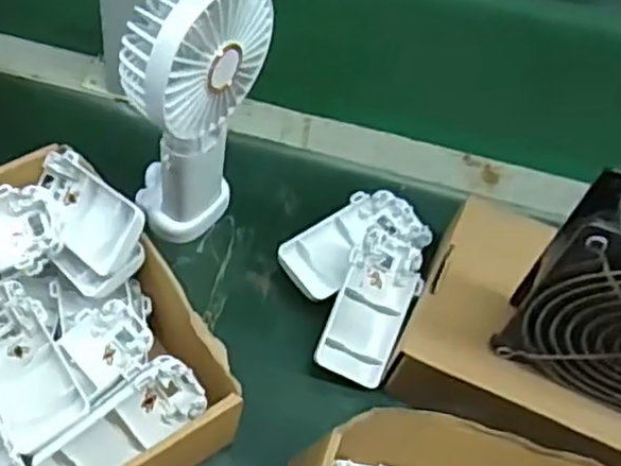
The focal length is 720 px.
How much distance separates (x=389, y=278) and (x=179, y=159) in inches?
6.10

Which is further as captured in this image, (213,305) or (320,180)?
(320,180)

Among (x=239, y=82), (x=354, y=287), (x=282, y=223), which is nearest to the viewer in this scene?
(x=239, y=82)

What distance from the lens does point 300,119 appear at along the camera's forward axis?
58.3 centimetres

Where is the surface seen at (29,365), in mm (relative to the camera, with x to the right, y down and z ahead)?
(-157, 74, 378)

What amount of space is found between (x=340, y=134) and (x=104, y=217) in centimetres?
22.3

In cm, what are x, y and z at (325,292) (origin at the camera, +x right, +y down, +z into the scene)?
(0.7, 3.9, 47.5)

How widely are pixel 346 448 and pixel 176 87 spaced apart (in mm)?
221

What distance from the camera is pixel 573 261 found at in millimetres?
365

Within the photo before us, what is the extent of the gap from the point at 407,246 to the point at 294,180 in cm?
10.1

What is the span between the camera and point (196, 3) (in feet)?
1.186

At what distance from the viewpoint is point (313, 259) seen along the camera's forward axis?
0.486 meters

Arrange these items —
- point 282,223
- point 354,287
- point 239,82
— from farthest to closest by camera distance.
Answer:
point 282,223 > point 354,287 > point 239,82

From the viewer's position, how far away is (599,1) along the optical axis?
0.767 m

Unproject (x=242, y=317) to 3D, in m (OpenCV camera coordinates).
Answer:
(-0.046, 0.057, 0.481)

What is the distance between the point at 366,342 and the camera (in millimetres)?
463

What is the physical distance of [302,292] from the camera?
477mm

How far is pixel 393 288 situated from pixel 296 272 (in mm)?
62

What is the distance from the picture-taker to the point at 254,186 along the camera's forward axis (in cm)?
53.9

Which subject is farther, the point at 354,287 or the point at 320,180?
the point at 320,180

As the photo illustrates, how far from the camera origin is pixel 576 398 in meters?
0.425

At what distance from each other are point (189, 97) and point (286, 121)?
19.5cm
